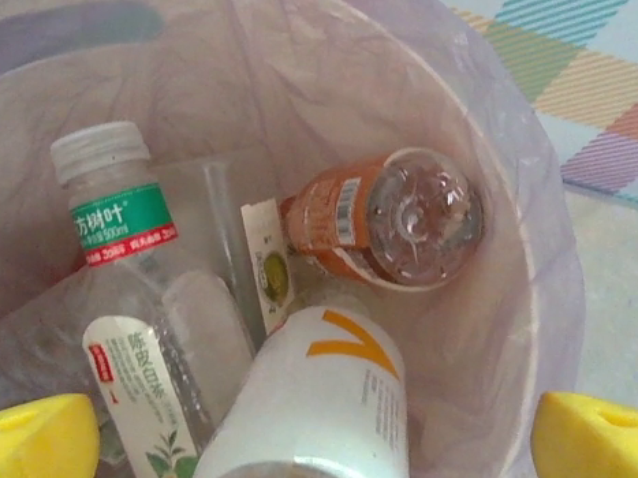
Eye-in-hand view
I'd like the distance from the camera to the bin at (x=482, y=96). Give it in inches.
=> 8.4 in.
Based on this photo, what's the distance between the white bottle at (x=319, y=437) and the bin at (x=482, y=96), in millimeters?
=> 144 mm.
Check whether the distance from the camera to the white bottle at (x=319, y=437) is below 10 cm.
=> No.
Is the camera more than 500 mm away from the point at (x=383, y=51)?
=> No.
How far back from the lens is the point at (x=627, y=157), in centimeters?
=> 58.7 cm.
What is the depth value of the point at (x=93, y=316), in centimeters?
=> 22.5 cm.
